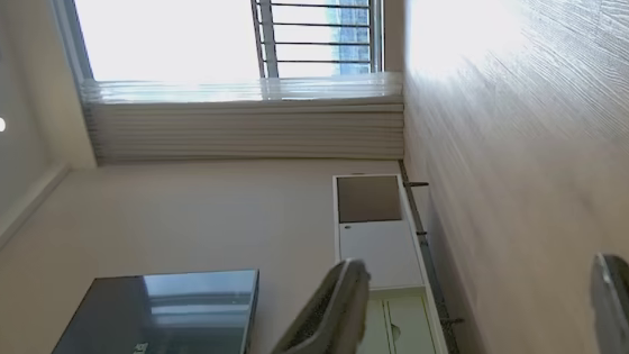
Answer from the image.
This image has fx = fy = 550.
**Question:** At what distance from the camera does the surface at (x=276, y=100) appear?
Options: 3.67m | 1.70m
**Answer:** 3.67m

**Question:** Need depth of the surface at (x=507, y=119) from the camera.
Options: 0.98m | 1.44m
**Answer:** 1.44m

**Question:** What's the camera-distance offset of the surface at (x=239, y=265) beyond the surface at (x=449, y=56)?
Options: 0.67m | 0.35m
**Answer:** 0.67m

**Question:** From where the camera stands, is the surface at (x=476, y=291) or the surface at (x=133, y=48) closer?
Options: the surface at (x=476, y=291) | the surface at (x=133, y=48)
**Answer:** the surface at (x=476, y=291)

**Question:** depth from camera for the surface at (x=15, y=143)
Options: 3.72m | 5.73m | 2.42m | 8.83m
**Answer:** 3.72m

